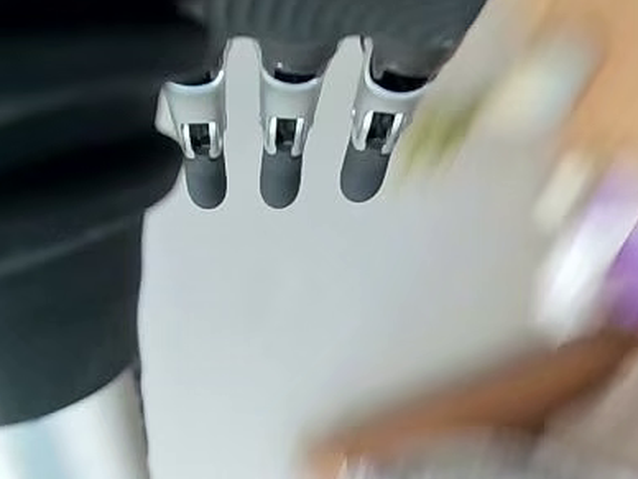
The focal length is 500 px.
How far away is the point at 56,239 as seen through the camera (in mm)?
60

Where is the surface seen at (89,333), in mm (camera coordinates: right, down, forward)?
(-40, 16, 80)

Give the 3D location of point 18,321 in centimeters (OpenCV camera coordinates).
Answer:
(-4.3, 1.2, 6.6)

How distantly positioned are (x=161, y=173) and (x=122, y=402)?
56 mm

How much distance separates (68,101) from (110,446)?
2.76 inches

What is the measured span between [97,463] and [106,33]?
7.7 cm

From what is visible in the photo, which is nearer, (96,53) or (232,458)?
(96,53)

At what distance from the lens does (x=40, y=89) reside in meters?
0.051

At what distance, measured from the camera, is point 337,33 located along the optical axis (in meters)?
0.084

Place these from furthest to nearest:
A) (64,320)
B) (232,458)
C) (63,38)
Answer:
(232,458) > (64,320) > (63,38)

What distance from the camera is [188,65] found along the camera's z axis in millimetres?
63

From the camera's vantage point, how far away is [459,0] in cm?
8.5

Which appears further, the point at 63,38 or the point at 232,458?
the point at 232,458

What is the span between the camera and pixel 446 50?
11.3cm

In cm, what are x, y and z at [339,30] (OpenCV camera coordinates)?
(0.3, -3.2, 8.3)

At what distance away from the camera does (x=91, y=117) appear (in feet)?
0.196

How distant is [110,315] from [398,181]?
73.0 centimetres

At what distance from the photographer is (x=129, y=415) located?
100 millimetres

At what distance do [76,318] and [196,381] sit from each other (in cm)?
60.3

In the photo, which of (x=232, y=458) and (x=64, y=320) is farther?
(x=232, y=458)

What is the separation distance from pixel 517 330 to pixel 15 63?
912mm

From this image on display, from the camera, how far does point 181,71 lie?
6.2 cm

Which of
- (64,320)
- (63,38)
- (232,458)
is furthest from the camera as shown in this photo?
(232,458)
